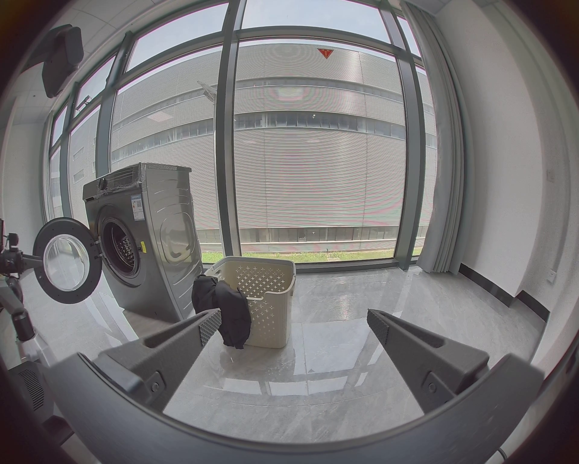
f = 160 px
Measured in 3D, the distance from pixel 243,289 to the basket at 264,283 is 137 mm.
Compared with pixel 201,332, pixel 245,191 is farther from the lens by 1047 mm.
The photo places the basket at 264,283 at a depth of 784 mm.
